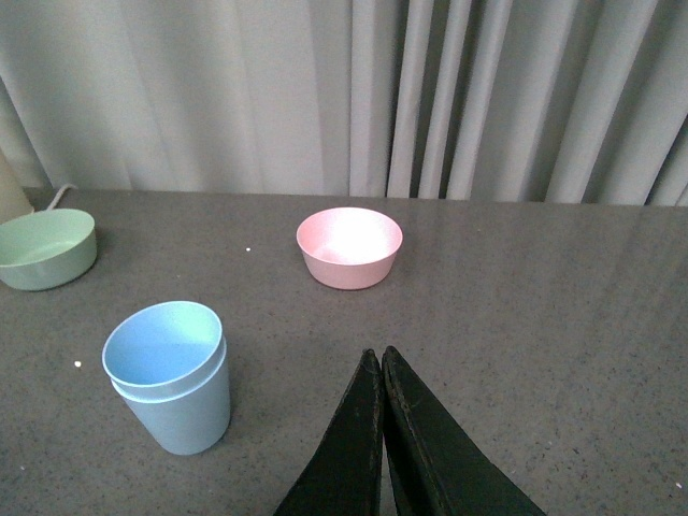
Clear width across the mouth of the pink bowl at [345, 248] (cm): 11.4
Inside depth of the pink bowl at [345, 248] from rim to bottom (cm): 4.6
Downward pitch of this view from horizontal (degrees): 34
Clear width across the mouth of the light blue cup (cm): 7.2
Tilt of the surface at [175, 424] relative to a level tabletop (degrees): 82
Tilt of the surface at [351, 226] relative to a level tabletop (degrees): 57
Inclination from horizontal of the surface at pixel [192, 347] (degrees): 69
